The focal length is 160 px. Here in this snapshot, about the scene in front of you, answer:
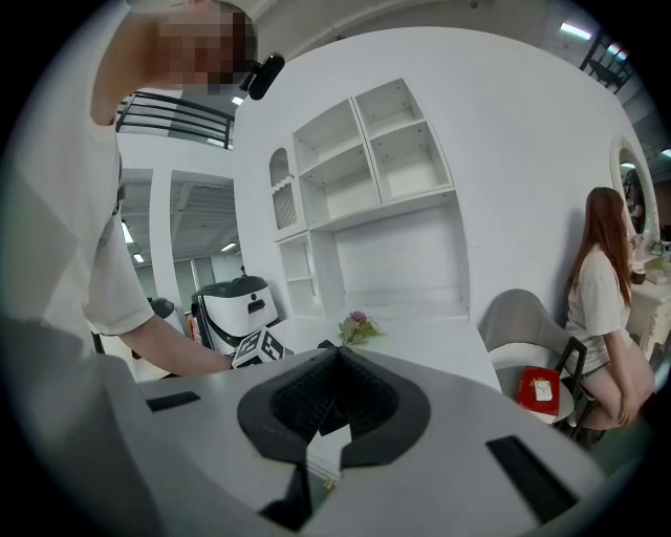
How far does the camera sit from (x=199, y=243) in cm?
432.5

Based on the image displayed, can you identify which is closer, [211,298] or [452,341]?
[452,341]

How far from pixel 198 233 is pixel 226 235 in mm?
938

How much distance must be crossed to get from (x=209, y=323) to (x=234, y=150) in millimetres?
2234

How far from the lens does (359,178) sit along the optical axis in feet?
2.883

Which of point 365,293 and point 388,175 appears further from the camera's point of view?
point 365,293

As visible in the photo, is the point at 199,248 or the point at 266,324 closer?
the point at 266,324

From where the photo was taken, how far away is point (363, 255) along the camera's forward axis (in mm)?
955

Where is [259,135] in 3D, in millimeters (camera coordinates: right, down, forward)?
(-852, -1453, 1331)

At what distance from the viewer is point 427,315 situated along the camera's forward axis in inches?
25.25

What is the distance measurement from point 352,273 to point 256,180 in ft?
4.562

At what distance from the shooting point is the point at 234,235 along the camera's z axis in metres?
4.531

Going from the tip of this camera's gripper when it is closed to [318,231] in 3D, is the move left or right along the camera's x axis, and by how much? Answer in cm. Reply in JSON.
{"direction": "left", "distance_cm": 10.3}

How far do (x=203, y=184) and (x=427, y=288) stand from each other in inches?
107.18

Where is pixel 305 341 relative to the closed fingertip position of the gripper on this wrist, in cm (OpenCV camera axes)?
(-13.3, 27.2, 55.0)

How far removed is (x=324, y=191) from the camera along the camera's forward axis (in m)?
1.005

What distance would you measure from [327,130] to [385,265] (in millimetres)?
930

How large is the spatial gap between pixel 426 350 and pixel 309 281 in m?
0.918

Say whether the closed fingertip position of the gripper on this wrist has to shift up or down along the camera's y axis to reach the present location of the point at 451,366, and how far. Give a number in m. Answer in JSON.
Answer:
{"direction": "down", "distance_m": 0.211}

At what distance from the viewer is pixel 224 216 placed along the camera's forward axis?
3.074m

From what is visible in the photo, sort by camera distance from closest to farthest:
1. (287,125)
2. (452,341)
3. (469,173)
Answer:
(452,341)
(469,173)
(287,125)

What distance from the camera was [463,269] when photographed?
564mm

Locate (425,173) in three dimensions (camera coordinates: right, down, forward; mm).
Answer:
(463, -498, 697)

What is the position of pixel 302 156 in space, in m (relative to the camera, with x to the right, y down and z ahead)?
(-0.215, -0.690, 0.851)

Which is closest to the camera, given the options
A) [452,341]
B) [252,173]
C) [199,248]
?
[452,341]

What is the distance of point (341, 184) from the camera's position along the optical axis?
94.4 centimetres

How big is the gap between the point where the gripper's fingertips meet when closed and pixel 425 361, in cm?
43.6
